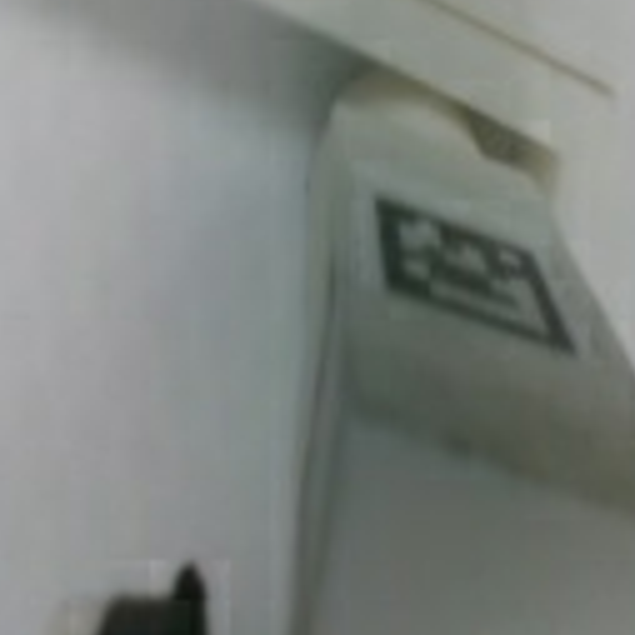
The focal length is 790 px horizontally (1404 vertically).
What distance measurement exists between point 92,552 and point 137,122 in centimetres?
4.8

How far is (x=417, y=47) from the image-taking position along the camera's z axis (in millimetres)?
109

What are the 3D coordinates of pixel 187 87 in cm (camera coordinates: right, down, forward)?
(-2.2, -2.2, 13.8)

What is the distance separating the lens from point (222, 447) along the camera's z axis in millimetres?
151

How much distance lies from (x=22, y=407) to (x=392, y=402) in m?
0.103

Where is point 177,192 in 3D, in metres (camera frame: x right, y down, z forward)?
(-0.025, -0.012, 0.142)

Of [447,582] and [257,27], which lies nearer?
[447,582]

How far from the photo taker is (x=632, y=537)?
65mm

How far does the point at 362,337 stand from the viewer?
7.3cm

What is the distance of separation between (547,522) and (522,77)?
0.054m

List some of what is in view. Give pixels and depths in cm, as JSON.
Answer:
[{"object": "leg", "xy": [507, 432], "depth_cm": 6.8}, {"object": "panel", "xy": [82, 232], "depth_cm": 14.4}]

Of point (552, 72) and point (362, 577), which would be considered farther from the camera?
point (552, 72)

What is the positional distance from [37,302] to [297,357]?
4.6 centimetres

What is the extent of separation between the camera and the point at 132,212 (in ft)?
0.470

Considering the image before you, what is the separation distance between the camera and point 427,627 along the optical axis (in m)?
0.068

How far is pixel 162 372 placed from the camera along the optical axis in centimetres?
14.9

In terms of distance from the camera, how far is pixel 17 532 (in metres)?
0.156

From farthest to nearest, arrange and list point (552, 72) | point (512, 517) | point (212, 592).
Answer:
point (212, 592), point (552, 72), point (512, 517)
